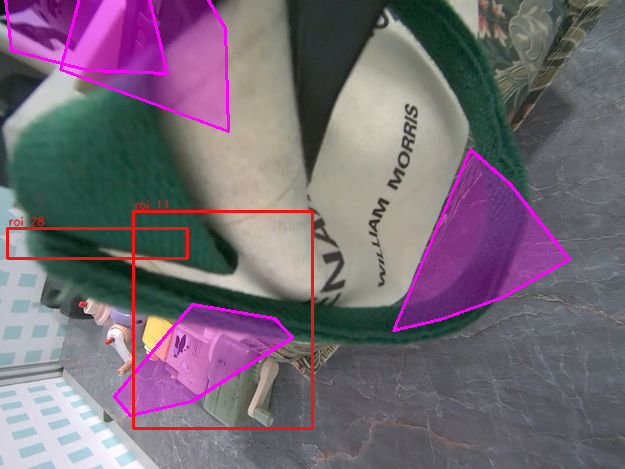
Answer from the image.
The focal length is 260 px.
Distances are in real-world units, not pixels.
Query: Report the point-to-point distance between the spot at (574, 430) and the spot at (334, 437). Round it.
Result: 22 centimeters
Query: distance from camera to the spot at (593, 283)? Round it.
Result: 20 centimeters
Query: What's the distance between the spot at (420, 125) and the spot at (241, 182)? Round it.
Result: 10 centimeters
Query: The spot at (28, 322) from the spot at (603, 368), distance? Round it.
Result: 109 centimeters
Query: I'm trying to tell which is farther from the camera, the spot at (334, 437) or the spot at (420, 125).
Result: the spot at (334, 437)
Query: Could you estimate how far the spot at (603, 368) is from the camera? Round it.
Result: 19 centimeters
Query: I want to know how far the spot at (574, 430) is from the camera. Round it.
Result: 20 centimeters
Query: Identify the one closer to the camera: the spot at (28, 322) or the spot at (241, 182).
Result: the spot at (241, 182)
